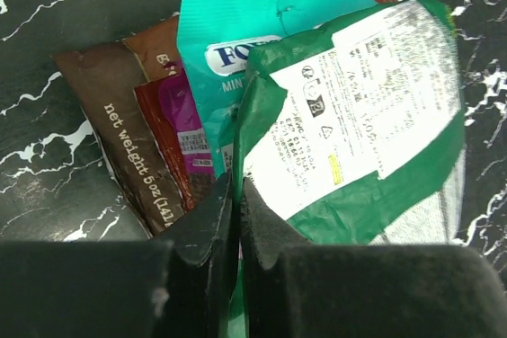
<question>If you're looking at the teal packet at pixel (219, 48) in the image and want to look at the green-and-white packet at pixel (362, 111) next, which way do you shift your gaze, left or right?
A) left
B) right</question>
<answer>B)</answer>
<question>Held up as a printed transparency and seen from its reverse side, which side of the teal packet at pixel (219, 48) would the green-and-white packet at pixel (362, 111) be on, right or left?
A) left
B) right</question>
<answer>A)</answer>
